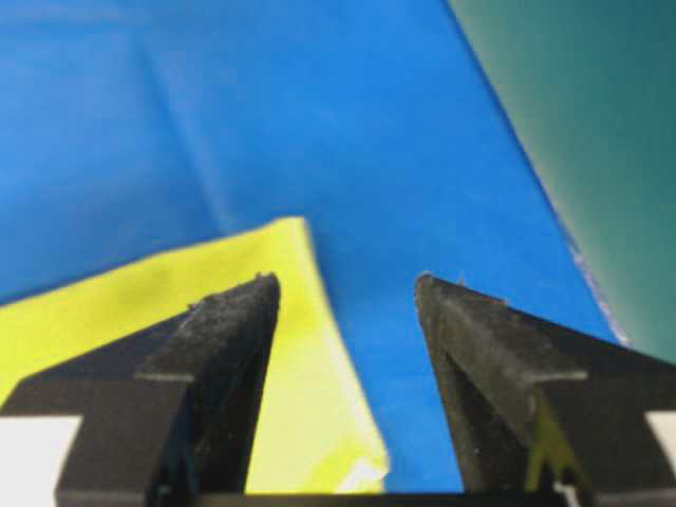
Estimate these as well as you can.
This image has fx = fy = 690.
> the depth at the surface at (280, 380)?
12.4 inches
> What distance separates the surface at (154, 118) from the surface at (233, 143)?
1.7 inches
> Next, the distance between the surface at (280, 380) and the surface at (302, 208).
3.4 inches
> Can you estimate how far the surface at (163, 147) is from the surface at (413, 430)?
7.3 inches
> From this vantage point, how far off is the surface at (418, 243)?
13.7 inches
> Camera distance of the surface at (154, 118)?
14.0 inches
> How far away from the viewer does the surface at (233, 143) sit?
13.9 inches
> Range to the surface at (413, 430)?
12.4 inches
